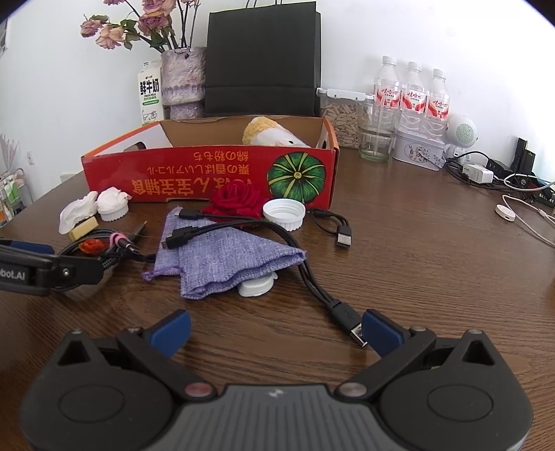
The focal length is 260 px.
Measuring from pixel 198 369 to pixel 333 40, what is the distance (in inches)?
26.77

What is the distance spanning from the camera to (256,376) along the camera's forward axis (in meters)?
0.127

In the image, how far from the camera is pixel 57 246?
8.90 inches

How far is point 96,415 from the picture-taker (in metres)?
0.035

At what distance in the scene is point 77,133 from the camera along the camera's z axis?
84.2cm

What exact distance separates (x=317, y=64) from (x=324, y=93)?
83mm

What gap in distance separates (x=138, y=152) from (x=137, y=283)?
160 mm

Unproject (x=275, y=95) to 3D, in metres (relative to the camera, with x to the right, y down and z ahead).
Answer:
(-0.005, -0.280, 0.517)

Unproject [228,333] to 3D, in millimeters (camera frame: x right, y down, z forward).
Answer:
(-31, 67, 151)

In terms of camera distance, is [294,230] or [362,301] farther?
[294,230]

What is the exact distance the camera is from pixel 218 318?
16.1cm

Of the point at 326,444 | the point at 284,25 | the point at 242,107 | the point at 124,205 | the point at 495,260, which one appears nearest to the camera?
the point at 326,444

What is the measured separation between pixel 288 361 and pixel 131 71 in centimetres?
93.4

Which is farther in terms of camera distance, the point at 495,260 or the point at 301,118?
the point at 301,118

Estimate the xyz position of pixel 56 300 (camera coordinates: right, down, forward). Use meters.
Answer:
(-0.192, 0.058, 0.160)

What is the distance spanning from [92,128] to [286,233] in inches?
41.11

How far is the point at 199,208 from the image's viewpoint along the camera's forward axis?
11.29 inches

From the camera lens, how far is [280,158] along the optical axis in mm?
255

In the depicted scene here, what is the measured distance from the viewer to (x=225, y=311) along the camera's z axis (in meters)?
0.166

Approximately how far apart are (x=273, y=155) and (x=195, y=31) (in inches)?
23.66

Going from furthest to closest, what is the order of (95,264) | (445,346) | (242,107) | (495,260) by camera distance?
(242,107) → (495,260) → (95,264) → (445,346)

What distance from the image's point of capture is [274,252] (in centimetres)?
17.9

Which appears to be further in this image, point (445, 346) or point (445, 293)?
point (445, 293)
